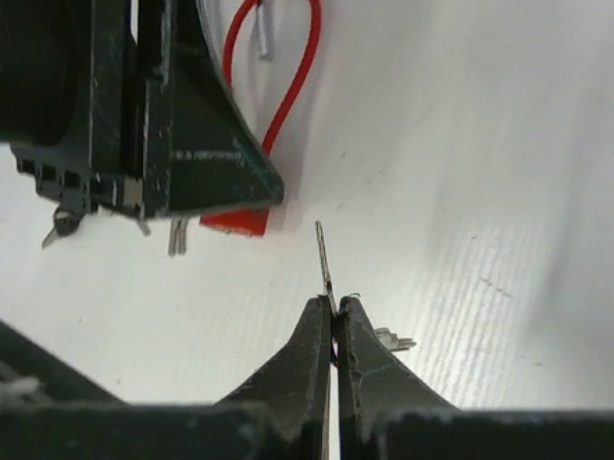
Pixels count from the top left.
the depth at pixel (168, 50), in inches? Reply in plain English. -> Pixel (168, 50) is at a depth of 7.4 inches.
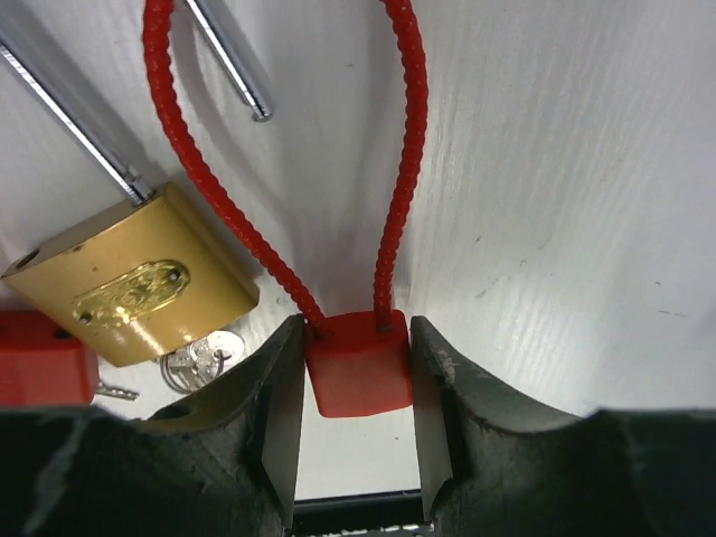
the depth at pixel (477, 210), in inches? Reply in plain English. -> Pixel (477, 210) is at a depth of 5.3 inches.
